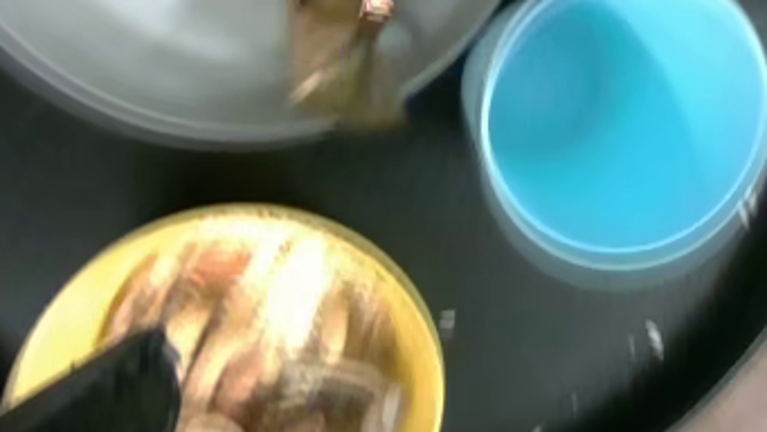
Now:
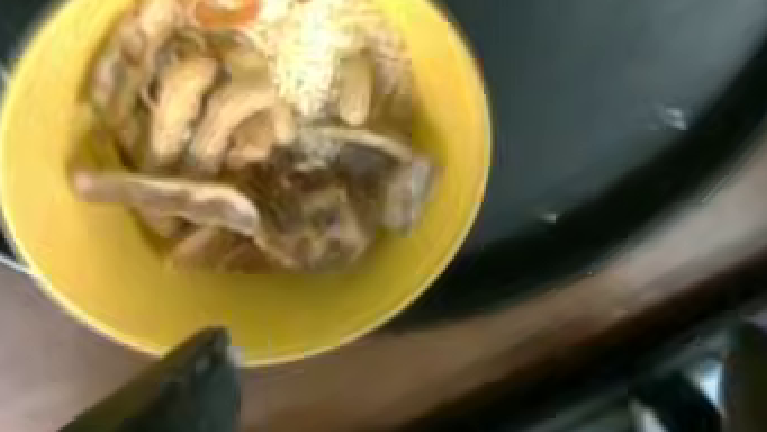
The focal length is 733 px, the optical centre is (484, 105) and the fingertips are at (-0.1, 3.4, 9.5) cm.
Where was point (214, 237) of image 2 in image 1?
out of view
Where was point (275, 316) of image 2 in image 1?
out of view
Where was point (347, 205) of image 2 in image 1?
out of view
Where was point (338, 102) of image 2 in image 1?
[319, 340]
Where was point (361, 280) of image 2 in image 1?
out of view
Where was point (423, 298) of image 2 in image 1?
out of view
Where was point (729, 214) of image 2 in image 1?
out of view
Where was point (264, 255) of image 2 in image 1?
out of view
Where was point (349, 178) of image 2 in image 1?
[328, 413]
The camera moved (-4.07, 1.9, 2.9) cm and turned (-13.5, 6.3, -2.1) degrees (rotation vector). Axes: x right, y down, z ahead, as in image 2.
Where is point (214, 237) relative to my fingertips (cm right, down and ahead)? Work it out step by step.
Same point in image 1: out of view, so can't triangulate
Estimated depth: about 21.6 cm
Right of the camera = (x - centre x) * depth / focal length = (214 - 484) * 21.6 / 733 = -8.0 cm
Down from the camera = (y - centre y) * depth / focal length = (237 - 105) * 21.6 / 733 = 3.9 cm
From the fingertips = (right, down, depth) - fingertips = (-8.0, 3.9, 21.6) - (-0.1, 3.4, 9.5) = (-7.9, 0.5, 12.1) cm
If I closed now, would that point be between the fingertips? no
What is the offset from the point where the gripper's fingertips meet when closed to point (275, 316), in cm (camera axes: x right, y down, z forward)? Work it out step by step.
Same point in image 1: out of view, so can't triangulate
Estimated depth: about 21.4 cm
Right of the camera = (x - centre x) * depth / focal length = (275 - 484) * 21.4 / 733 = -6.1 cm
Down from the camera = (y - centre y) * depth / focal length = (316 - 105) * 21.4 / 733 = 6.2 cm
From the fingertips = (right, down, depth) - fingertips = (-6.1, 6.2, 21.4) - (-0.1, 3.4, 9.5) = (-6.0, 2.8, 11.9) cm
If I closed now, would that point be between the fingertips? no
